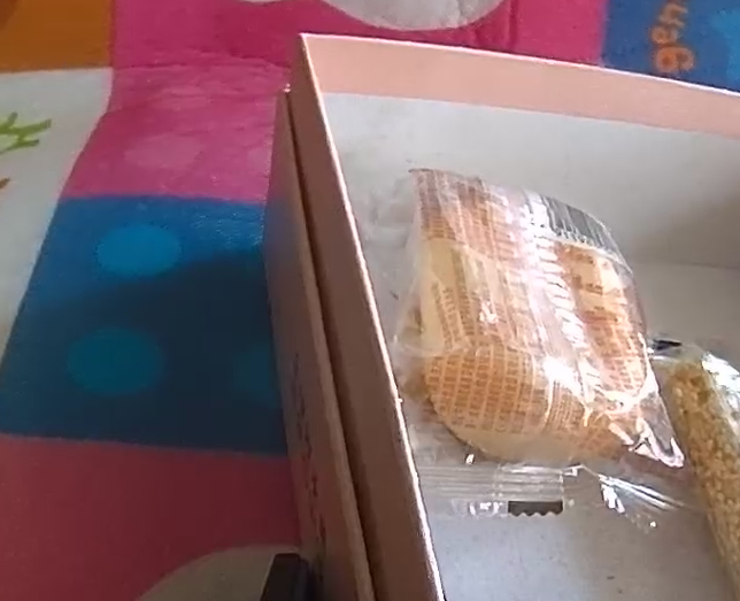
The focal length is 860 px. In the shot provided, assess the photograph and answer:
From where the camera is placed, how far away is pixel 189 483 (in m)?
0.178

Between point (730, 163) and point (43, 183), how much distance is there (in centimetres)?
21.3

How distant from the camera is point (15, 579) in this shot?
15.3cm

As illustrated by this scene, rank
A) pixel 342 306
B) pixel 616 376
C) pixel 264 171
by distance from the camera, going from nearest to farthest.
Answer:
1. pixel 342 306
2. pixel 616 376
3. pixel 264 171

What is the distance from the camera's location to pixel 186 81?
318mm

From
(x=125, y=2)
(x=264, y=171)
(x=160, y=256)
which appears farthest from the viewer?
(x=125, y=2)

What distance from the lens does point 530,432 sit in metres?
0.174

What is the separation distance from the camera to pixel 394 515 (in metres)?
0.104

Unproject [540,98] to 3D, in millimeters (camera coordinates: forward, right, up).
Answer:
(220, 45, 53)

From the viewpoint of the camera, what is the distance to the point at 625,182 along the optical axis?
0.781 ft

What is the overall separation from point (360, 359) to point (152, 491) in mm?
76

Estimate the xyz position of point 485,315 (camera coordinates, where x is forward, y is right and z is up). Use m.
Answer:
(0.181, 0.024, -0.003)

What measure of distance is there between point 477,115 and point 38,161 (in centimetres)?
15.2

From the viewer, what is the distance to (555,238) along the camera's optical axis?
0.694ft

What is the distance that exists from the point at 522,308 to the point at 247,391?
0.066m

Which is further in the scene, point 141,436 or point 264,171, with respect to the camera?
point 264,171

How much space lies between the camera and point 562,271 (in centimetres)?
20.2

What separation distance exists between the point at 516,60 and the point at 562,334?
0.244 feet

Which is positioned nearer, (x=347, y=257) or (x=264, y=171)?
(x=347, y=257)

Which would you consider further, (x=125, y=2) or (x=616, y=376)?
(x=125, y=2)

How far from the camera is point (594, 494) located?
175 millimetres

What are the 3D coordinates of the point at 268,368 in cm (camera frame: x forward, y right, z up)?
(20.7, -2.4, -1.6)

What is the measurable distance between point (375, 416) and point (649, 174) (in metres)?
0.156
